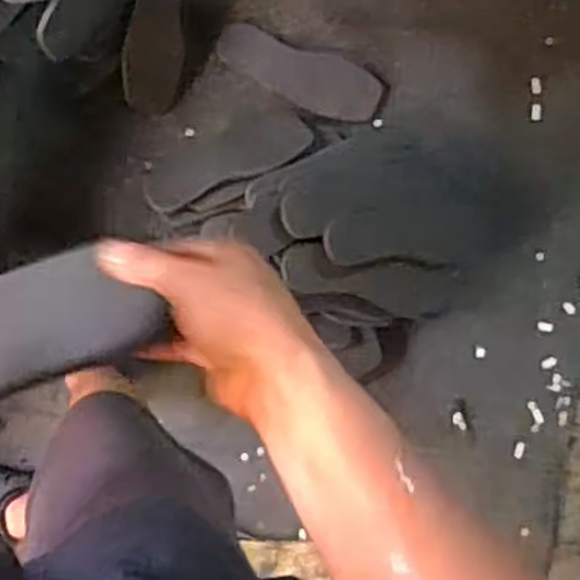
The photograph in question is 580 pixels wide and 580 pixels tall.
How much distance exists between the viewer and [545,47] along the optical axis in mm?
1447

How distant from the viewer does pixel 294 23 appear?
4.397ft

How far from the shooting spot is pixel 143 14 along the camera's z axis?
1270 mm

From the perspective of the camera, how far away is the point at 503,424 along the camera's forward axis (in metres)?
1.449

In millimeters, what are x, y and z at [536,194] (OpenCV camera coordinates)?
(398, -157, 1463)

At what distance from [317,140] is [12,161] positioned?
0.476m

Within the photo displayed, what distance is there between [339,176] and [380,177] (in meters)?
0.069

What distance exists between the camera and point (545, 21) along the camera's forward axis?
4.716 ft

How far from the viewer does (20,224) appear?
1.287m

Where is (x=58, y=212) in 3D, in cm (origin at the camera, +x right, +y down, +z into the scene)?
(-35.7, -11.9, 131.9)

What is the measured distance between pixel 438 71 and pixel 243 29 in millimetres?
323

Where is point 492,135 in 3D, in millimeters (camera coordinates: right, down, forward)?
(326, -252, 1446)

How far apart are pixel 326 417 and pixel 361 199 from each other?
1028 millimetres

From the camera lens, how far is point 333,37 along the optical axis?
138.5 cm

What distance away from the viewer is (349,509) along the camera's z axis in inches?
16.09

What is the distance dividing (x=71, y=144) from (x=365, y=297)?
0.517 meters

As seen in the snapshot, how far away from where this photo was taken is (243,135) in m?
1.384
